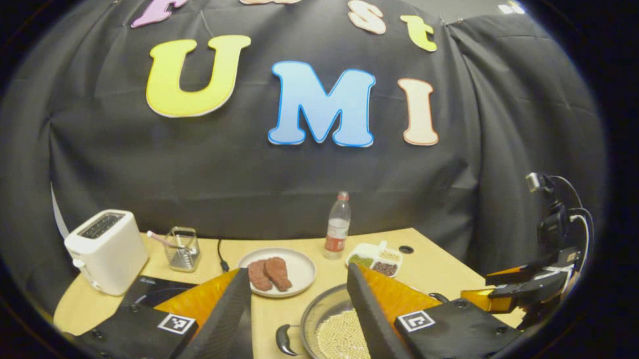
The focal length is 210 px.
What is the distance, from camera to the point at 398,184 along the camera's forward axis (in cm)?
76.8

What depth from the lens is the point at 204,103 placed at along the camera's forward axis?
1.752 ft

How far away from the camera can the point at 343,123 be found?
2.226 ft

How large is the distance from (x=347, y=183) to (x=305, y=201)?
16.5 centimetres

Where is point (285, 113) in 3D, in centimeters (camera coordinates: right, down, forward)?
(-10.3, -24.1, 62.5)

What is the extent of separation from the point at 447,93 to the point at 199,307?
3.583ft

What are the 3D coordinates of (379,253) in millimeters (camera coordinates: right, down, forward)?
(192, 261, 596)

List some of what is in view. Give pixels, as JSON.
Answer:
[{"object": "small wire basket", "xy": [181, 248]}, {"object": "white toaster", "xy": [106, 251]}]

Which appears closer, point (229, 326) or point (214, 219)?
point (229, 326)

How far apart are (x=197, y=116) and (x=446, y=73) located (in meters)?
1.094

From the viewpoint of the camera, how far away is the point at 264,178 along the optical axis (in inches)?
25.84

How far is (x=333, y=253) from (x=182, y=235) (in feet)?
1.532

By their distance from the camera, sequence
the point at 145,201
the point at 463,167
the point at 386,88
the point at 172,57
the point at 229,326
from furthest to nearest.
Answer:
the point at 463,167
the point at 386,88
the point at 145,201
the point at 172,57
the point at 229,326

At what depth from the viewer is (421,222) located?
2.761 feet

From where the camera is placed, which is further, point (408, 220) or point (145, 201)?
point (408, 220)

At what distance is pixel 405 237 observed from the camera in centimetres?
73.8

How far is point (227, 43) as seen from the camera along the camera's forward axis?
1.668 ft

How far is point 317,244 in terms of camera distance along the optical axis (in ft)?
2.280
